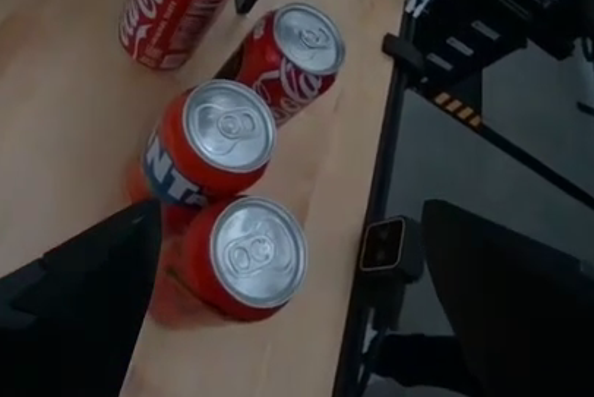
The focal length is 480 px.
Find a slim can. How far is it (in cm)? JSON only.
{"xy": [234, 265], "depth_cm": 22.6}
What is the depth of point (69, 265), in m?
0.071
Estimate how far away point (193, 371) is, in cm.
31.6
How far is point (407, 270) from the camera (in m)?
0.361
